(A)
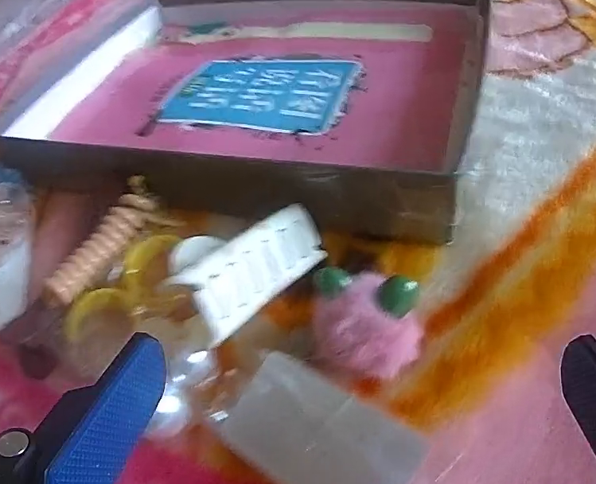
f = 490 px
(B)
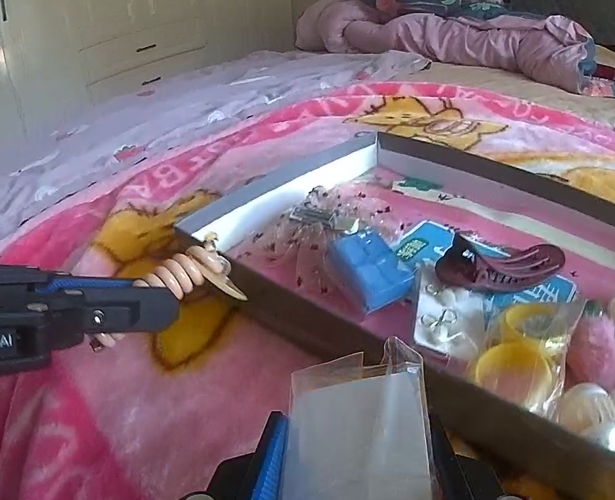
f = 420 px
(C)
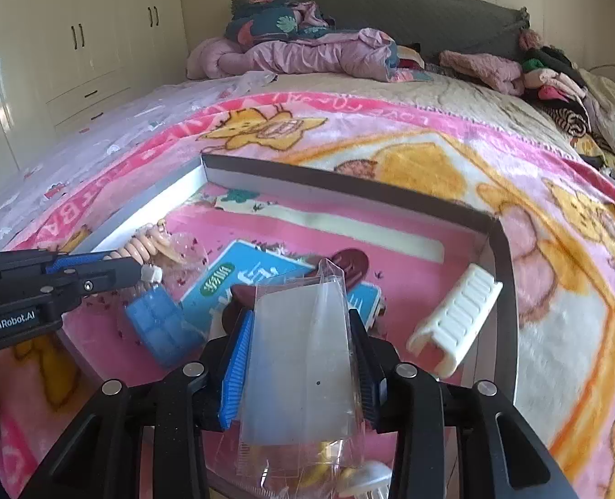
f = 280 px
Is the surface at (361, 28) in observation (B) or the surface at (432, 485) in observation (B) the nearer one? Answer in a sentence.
Measured from the camera, the closer of the surface at (361, 28) in observation (B) and the surface at (432, 485) in observation (B) is the surface at (432, 485) in observation (B).
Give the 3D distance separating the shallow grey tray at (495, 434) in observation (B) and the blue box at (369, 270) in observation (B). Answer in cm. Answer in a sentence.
A string stretched from the shallow grey tray at (495, 434) in observation (B) to the blue box at (369, 270) in observation (B) would measure 10.8 cm.
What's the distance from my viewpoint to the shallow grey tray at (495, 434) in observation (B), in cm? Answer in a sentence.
In camera coordinates, the shallow grey tray at (495, 434) in observation (B) has a depth of 14.2 cm.
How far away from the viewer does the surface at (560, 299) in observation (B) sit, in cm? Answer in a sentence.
The surface at (560, 299) in observation (B) has a depth from the camera of 22.7 cm.
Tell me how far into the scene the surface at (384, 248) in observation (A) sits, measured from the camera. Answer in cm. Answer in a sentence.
As far as I can tell, the surface at (384, 248) in observation (A) is 21.2 cm from the camera.
